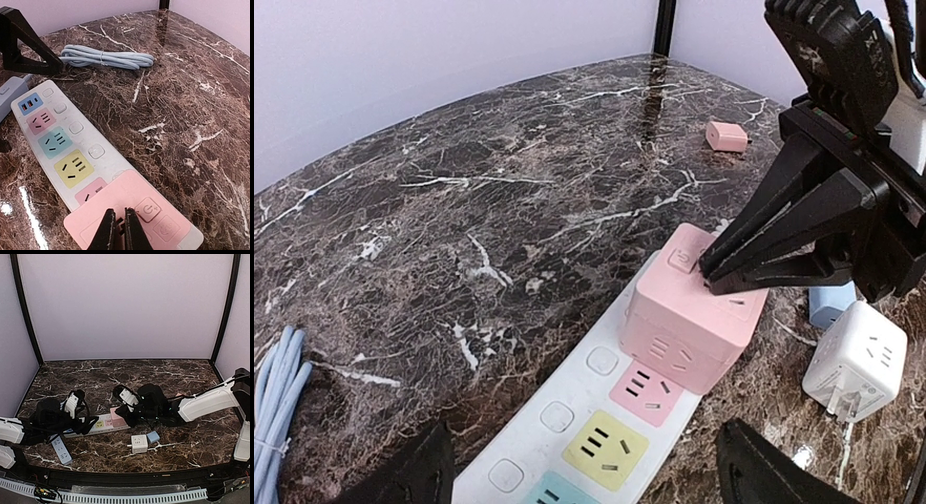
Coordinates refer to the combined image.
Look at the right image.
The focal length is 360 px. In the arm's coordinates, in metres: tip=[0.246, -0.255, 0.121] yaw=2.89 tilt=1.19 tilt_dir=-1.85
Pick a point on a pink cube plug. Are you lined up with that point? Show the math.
Pink cube plug: at (693, 315)
Going straight down, the gripper lands at: (579, 482)
Offset right in the image ≈ 0.048 m
Offset up in the image ≈ 0.062 m
Image right, in the arm's axes = (cos(yaw), sin(yaw)) = (cos(2.89), sin(2.89)) = (-0.969, 0.249)
Image up, in the arm's axes = (-sin(yaw), cos(yaw)) = (-0.249, -0.969)
Move = offset right × image right + offset up × image up = 0.048 × (-0.969, 0.249) + 0.062 × (-0.249, -0.969) = (-0.062, -0.048) m
Goal = tip + move = (0.246, -0.255) + (-0.062, -0.048) = (0.184, -0.303) m
Length of the move = √((-0.062)² + (-0.048)²) = 0.078 m
Lined up (within 0.02 m)? 0.078 ≥ 0.02, so no
